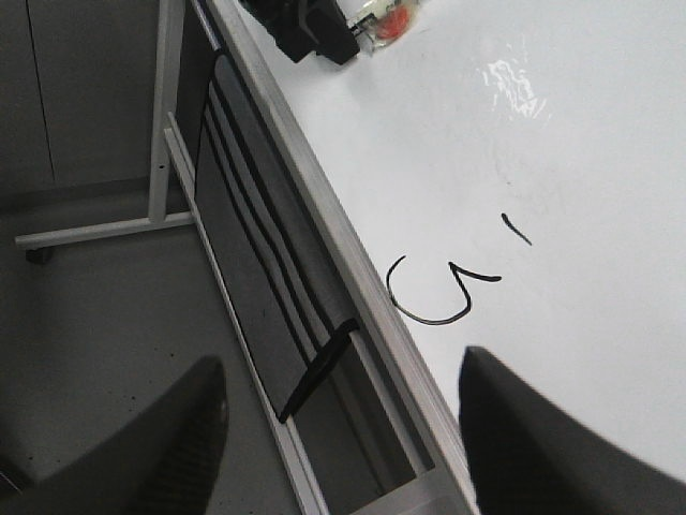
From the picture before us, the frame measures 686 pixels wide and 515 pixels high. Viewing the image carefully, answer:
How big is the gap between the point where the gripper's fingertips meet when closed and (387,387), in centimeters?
35.6

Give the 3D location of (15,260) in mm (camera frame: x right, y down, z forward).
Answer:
(-741, 31, 1183)

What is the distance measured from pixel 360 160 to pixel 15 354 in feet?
3.254

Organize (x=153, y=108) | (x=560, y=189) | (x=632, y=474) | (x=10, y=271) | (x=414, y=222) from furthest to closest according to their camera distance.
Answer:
1. (x=10, y=271)
2. (x=153, y=108)
3. (x=414, y=222)
4. (x=560, y=189)
5. (x=632, y=474)

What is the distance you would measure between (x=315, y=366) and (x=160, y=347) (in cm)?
72.1

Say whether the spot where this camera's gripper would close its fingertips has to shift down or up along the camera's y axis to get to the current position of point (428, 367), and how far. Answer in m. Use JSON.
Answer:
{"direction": "down", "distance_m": 0.049}

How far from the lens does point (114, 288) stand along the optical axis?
3.960 feet

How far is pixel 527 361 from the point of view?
31.7 centimetres

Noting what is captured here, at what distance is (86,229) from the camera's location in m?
1.213

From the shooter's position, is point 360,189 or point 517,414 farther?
point 360,189

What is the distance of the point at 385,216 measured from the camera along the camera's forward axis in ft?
1.279

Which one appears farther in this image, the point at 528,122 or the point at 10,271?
the point at 10,271

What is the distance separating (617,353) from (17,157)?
1.181 m

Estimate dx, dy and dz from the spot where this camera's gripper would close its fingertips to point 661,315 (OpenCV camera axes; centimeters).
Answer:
(16.6, 0.5, 16.4)

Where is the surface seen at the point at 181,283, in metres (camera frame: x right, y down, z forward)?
(-0.395, 0.090, 1.253)

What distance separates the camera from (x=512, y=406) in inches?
3.42

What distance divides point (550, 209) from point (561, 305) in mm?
58

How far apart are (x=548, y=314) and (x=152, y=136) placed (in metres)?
0.912

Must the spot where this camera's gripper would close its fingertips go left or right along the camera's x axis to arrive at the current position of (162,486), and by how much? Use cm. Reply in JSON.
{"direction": "left", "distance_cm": 2.7}

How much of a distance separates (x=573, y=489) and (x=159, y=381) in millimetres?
1161

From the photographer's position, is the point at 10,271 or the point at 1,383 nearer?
the point at 1,383

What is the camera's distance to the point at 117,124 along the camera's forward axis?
3.578 ft

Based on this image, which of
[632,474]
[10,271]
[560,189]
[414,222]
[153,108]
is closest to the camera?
[632,474]

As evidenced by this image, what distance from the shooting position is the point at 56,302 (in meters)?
1.155

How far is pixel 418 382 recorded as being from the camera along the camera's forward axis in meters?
0.351

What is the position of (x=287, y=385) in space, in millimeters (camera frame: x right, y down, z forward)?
(-72, 168, 634)

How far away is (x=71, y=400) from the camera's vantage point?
3.434 feet
